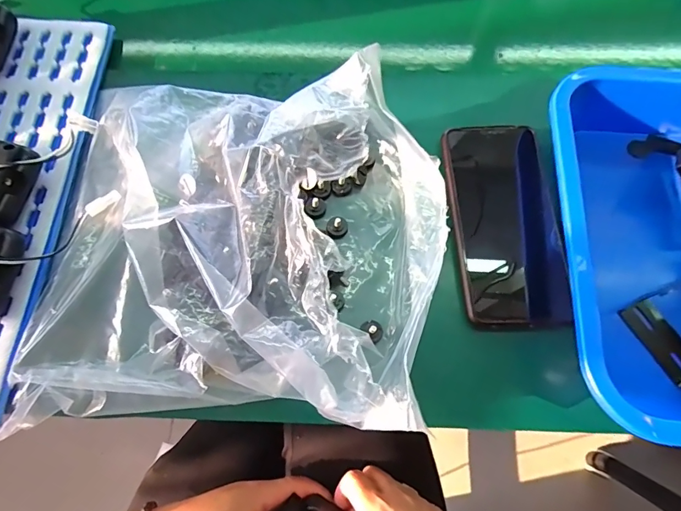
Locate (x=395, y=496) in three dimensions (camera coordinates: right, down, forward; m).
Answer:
(0.040, 0.181, 0.319)

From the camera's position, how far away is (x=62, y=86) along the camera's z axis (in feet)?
1.136

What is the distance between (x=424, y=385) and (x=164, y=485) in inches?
12.55

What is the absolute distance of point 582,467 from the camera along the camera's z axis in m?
0.963

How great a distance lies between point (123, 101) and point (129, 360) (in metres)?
0.208

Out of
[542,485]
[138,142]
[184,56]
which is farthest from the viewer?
[542,485]

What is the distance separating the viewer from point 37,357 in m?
0.266

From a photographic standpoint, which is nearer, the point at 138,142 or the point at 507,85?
the point at 138,142

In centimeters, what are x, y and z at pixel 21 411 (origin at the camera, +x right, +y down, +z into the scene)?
(-21.1, 10.3, 26.1)

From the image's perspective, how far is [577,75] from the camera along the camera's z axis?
333 millimetres

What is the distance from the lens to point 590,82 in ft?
1.100

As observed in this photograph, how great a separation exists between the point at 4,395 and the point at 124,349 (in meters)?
0.084

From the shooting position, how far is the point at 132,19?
38.8cm

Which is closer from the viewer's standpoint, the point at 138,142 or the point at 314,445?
the point at 138,142

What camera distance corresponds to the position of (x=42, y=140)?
32.7 centimetres

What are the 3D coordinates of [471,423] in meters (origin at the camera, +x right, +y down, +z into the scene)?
(0.085, 0.110, 0.282)

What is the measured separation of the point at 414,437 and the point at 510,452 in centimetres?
71.7

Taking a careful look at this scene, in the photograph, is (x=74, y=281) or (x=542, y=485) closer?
(x=74, y=281)

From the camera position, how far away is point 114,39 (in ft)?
1.236

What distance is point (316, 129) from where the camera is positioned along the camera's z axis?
253 mm

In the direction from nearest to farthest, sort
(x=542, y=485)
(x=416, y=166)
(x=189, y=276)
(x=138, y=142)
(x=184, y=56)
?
(x=189, y=276)
(x=138, y=142)
(x=416, y=166)
(x=184, y=56)
(x=542, y=485)

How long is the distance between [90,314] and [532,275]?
0.335 meters

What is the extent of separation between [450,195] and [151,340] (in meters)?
0.246
